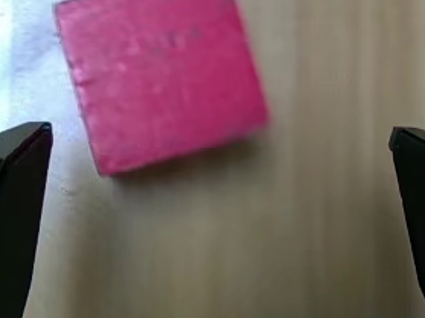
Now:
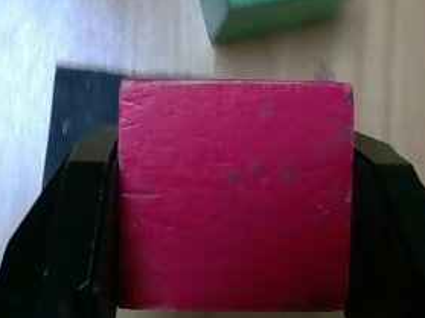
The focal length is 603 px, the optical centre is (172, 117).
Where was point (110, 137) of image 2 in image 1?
on the gripper
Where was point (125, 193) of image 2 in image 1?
moved
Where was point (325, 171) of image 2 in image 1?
moved
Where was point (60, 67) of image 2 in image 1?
out of view
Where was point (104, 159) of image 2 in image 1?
on the gripper
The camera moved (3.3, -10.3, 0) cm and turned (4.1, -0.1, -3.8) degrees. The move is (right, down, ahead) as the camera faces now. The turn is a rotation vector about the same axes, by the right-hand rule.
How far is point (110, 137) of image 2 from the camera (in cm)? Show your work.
Match in image 1: it moves with the camera, so can't triangulate
Depth ~ 11.6 cm
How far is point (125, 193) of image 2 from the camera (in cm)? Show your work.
Match in image 1: it moved, so can't triangulate
Depth ~ 10.3 cm
